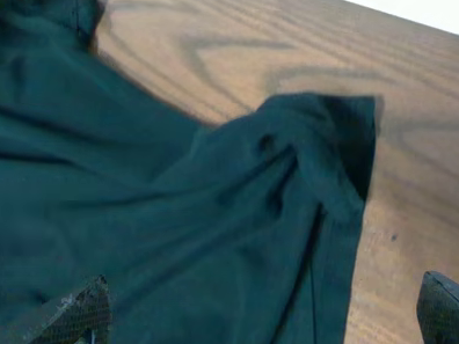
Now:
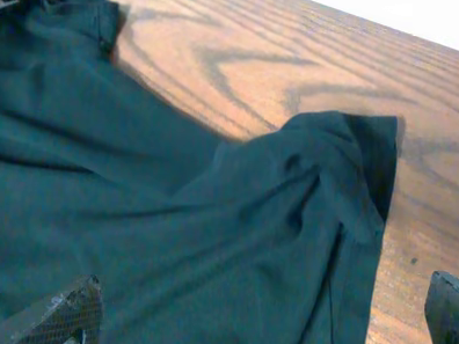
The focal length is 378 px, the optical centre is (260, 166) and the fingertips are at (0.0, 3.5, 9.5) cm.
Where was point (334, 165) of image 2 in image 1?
[309, 145]
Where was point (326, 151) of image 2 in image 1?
[299, 130]
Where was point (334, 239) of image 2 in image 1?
[314, 219]
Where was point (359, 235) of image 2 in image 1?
[339, 214]
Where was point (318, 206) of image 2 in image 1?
[297, 187]
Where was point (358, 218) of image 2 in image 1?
[337, 197]
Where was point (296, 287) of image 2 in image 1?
[277, 268]
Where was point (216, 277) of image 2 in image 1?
[197, 261]
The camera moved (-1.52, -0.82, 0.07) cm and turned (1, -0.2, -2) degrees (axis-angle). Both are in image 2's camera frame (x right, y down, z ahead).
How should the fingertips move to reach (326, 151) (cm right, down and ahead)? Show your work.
In image 1: (299, 130)
Lens distortion: small
Without the rotation = (299, 130) rotated by (-1, 0.2, 2) degrees = (301, 138)
Parallax in x = 301 − 326 = -25 px
Pixels from centre = 301 − 260 = 41 px
Depth = (focal length × move right − pixels from centre × move ahead) / parallax = (378 × (-1.52) − 41 × 0.07) / (-25) = (-574.56 − 2.87) / (-25) = -577.43 / (-25) = 23.1 cm
Right of the camera = (x − centre x) × depth / focal length = (326 − 260) × 23.1 / 378 = 4.0 cm
Down from the camera = (y − centre y) × depth / focal length = (151 − 166) × 23.1 / 378 = -0.9 cm
From the fingertips = (right, down, depth) − fingertips = (4.0, -0.9, 23.1) − (0.0, 3.5, 9.5) = (4.0, -4.4, 13.6) cm
Between the fingers? no
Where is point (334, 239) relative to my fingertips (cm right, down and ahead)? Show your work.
In image 1: (314, 219)
Lens distortion: small
Without the rotation = (314, 219) rotated by (-1, 0.2, 2) degrees = (313, 228)
Parallax in x = 313 − 334 = -21 px
Pixels from centre = 313 − 260 = 53 px
Depth = (focal length × move right − pixels from centre × move ahead) / parallax = (378 × (-1.52) − 53 × 0.07) / (-21) = (-574.56 − 3.71) / (-21) = -578.27 / (-21) = 27.5 cm
Right of the camera = (x − centre x) × depth / focal length = (334 − 260) × 27.5 / 378 = 5.4 cm
Down from the camera = (y − centre y) × depth / focal length = (239 − 166) × 27.5 / 378 = 5.3 cm
From the fingertips = (right, down, depth) − fingertips = (5.4, 5.3, 27.5) − (0.0, 3.5, 9.5) = (5.4, 1.8, 18.0) cm
Between the fingers? no
